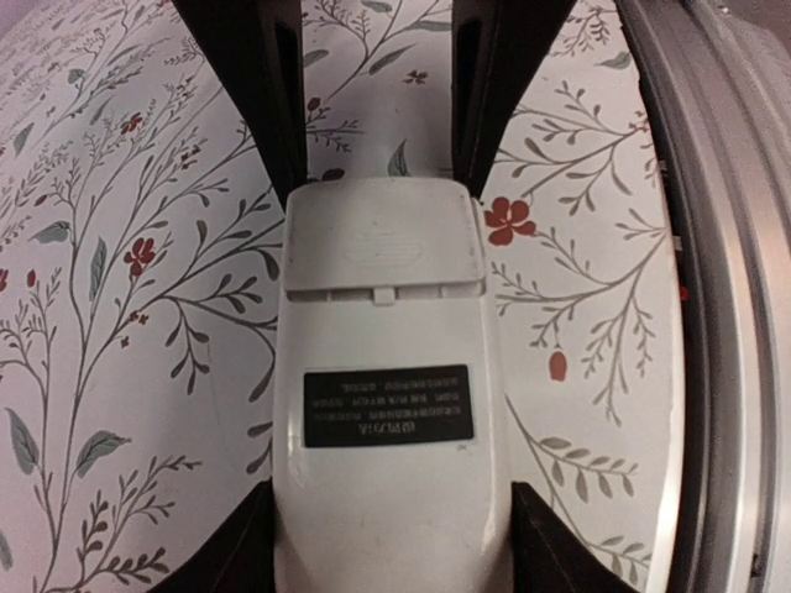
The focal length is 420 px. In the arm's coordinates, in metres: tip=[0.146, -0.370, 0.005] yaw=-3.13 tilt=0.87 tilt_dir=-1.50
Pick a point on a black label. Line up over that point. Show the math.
Black label: at (399, 407)
Spot straight below the gripper: (393, 504)
Gap right in the image: about 0.002 m
Gap up in the image: about 0.022 m
Image right, in the arm's axes = (cos(yaw), sin(yaw)) = (cos(-3.13), sin(-3.13)) = (-1.000, -0.012)
Image up, in the arm's axes = (-sin(yaw), cos(yaw)) = (0.012, -1.000)
Move = gap right * image right + gap up * image up = 0.002 * (-1.000, -0.012) + 0.022 * (0.012, -1.000) = (-0.002, -0.022) m
Goal = tip + move = (0.146, -0.370) + (-0.002, -0.022) = (0.144, -0.392) m
Distance to move = sqrt((-0.002)^2 + (-0.022)^2) = 0.022 m
Already lined up (within 0.02 m)? 0.022 >= 0.02, so no
